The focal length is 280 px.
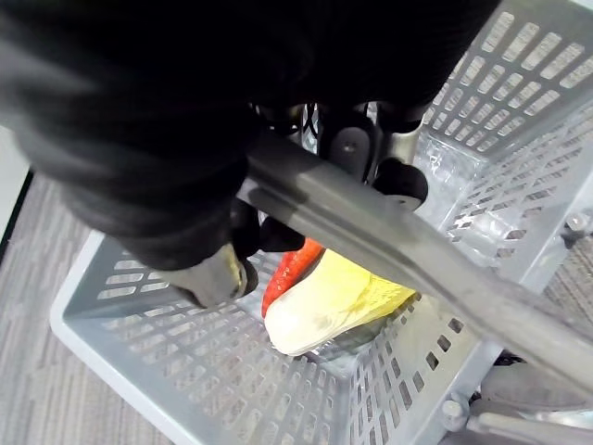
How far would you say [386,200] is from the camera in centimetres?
8.2

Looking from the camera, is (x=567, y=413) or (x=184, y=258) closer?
(x=184, y=258)

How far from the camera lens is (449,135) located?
32.8 cm

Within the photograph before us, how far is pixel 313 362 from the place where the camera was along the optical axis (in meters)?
0.344

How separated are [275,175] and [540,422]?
16.2 centimetres

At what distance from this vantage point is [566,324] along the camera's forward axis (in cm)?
8.1

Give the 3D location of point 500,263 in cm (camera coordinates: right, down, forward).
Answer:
(12.9, 1.8, 17.1)

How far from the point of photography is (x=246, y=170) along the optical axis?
2.84 inches

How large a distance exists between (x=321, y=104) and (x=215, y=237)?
50 millimetres

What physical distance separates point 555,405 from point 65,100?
194 millimetres

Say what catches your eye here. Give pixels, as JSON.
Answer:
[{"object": "orange-red carrot", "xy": [286, 269]}, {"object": "yellow corn cob", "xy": [343, 297]}]

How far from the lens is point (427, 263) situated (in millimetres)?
81

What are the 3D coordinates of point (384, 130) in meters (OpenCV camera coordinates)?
(0.036, -0.040, 0.108)

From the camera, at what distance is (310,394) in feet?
0.933

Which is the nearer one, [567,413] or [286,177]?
[286,177]

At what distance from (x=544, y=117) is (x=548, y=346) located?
24.0 cm

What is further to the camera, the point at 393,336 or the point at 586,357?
the point at 393,336

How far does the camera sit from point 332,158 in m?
0.095
